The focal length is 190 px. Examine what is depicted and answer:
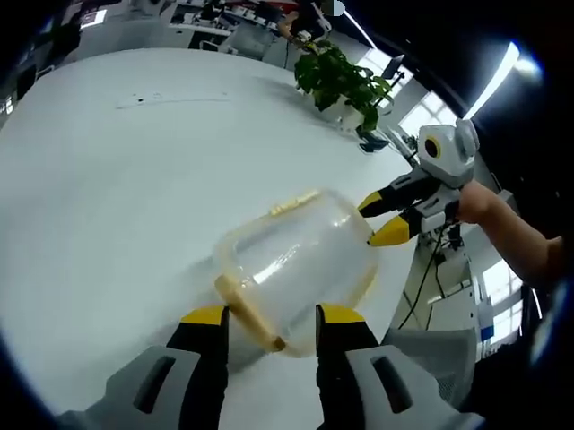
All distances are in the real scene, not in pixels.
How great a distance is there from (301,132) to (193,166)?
0.318 metres

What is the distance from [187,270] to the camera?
0.161 metres

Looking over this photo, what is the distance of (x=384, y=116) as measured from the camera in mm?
4317

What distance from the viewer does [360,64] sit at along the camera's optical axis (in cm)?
393.2

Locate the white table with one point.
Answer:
[108,179]

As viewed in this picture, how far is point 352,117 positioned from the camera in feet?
1.842

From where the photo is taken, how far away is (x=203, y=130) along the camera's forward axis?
0.898ft

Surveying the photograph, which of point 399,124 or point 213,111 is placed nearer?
point 213,111

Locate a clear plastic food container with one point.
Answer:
(300,264)

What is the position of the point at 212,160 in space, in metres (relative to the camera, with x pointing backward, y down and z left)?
(-0.249, -0.080, 0.098)

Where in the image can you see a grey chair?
(430, 354)

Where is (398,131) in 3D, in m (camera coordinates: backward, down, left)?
(-4.240, -2.441, -3.325)

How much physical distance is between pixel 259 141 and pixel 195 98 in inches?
7.27

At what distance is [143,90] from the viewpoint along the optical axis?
253mm

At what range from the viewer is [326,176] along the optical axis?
1.260 ft

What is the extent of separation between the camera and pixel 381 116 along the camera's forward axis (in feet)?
14.304

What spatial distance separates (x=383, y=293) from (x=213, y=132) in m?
0.410

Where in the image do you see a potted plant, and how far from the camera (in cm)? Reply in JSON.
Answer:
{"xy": [341, 76], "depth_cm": 44.0}

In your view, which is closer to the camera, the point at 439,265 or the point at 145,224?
the point at 145,224

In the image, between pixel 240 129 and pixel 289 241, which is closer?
pixel 289 241

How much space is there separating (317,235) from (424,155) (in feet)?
0.589
